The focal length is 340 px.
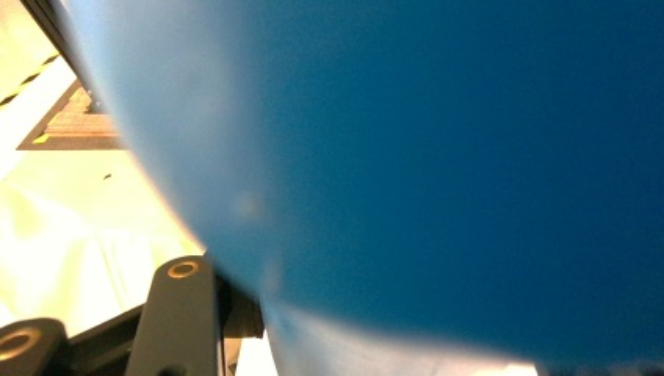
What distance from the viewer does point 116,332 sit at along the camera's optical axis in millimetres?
67

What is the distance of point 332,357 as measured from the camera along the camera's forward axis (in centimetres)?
7.7

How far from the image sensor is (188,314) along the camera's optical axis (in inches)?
2.47

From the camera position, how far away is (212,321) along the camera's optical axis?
6.1 cm

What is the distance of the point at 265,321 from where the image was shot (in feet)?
0.275

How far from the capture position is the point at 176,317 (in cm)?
6.2

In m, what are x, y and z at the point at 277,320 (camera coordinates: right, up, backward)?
(-0.013, -0.032, -0.081)

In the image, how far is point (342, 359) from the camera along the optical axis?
0.076 metres

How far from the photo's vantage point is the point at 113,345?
0.066m

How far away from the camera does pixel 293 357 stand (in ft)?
0.273
